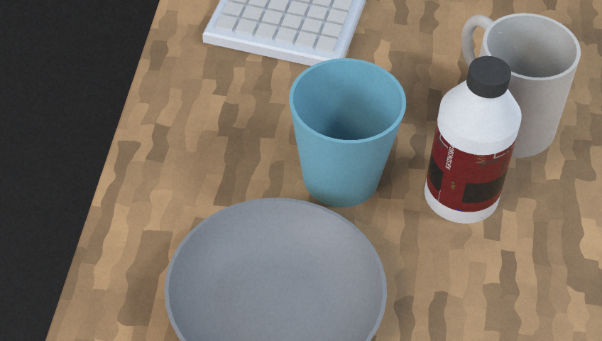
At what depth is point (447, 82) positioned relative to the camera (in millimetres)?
916

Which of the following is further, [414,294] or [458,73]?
[458,73]

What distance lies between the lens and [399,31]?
0.96m

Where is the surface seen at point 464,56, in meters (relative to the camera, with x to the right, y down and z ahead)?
(0.143, -0.100, 0.893)

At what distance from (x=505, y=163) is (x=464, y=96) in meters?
0.07

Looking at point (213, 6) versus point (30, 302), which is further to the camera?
point (30, 302)

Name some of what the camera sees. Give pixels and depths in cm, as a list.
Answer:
- cup [345, 114]: 83.2 cm
- bowl [275, 276]: 77.3 cm

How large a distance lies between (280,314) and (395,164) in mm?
177

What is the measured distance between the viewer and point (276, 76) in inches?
36.05

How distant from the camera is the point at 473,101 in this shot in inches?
28.85

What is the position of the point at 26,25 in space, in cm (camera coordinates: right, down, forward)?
(-54.2, -28.6, 201.4)

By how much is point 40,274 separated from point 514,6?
3.163 feet

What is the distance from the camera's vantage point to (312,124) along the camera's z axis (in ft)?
2.71

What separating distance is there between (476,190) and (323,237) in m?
0.12

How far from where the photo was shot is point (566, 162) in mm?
859

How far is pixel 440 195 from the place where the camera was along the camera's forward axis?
80.3cm

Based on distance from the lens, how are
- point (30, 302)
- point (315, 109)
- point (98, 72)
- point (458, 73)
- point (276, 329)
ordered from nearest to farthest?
point (276, 329) → point (315, 109) → point (458, 73) → point (30, 302) → point (98, 72)

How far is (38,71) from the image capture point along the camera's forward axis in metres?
1.93
